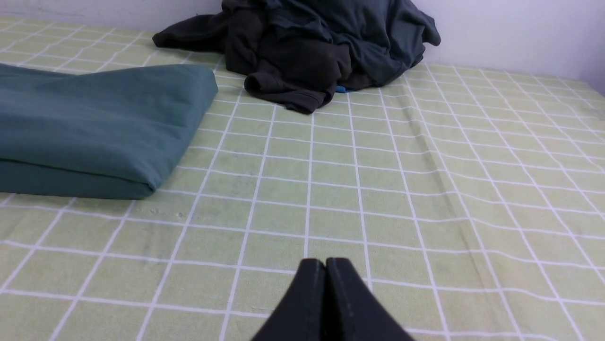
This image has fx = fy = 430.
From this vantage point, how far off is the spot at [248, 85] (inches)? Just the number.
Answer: 21.4
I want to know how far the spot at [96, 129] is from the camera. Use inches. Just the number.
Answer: 13.9
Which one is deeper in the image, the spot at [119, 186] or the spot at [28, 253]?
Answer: spot at [119, 186]
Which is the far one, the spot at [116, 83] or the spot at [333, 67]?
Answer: spot at [333, 67]
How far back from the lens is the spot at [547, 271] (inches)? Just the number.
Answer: 13.2
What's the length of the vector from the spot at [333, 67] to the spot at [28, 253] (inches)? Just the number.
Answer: 14.8
